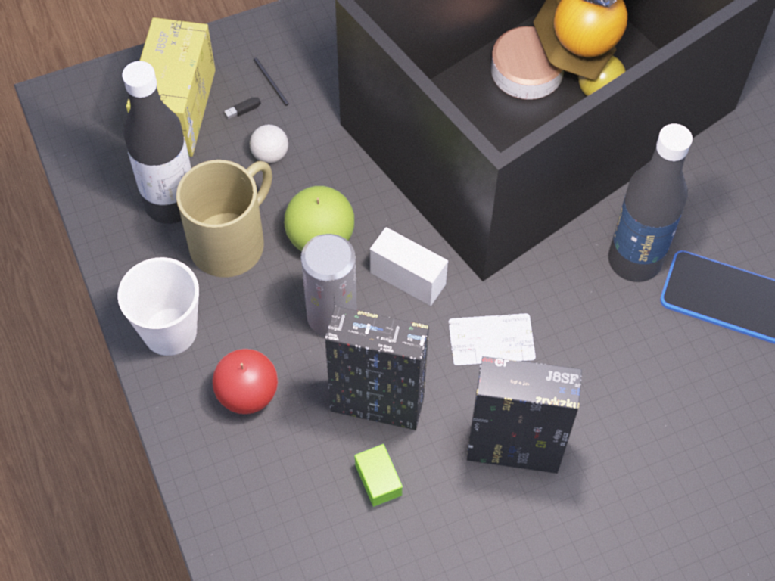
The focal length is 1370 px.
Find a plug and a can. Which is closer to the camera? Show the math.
Plug: pixel (243, 107), depth ≈ 158.0 cm
Can: pixel (328, 278), depth ≈ 133.7 cm
Compare the depths: 133.7 < 158.0
Closer: can
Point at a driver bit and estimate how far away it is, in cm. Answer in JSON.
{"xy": [271, 82], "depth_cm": 160.6}
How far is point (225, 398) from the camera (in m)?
1.372
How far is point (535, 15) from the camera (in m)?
1.658
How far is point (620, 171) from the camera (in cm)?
150.5
